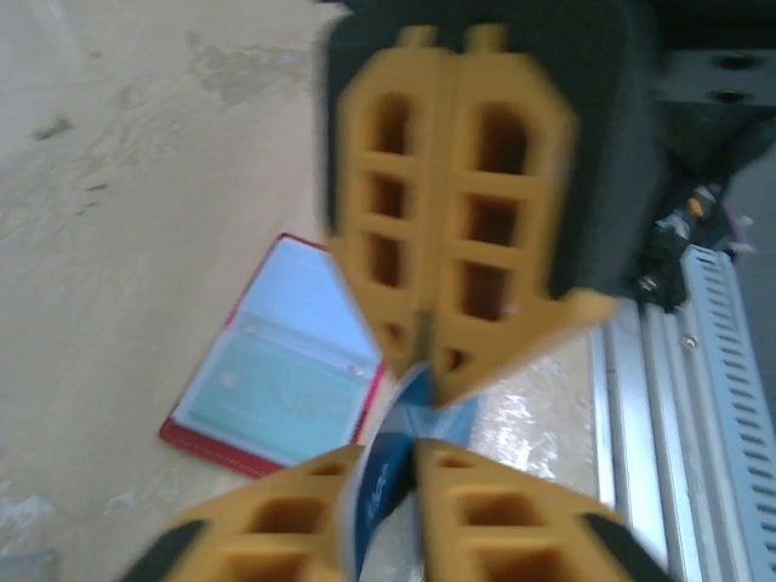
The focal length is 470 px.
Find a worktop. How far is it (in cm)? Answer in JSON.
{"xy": [121, 218], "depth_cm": 33.4}
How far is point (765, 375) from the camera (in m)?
0.345
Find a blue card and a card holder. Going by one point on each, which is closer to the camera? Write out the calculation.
Blue card: pixel (378, 484), depth ≈ 7.6 cm
Card holder: pixel (297, 285), depth ≈ 31.8 cm
Comparison: 7.6 < 31.8
Answer: blue card
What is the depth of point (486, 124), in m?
0.072
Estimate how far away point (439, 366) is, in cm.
8.7
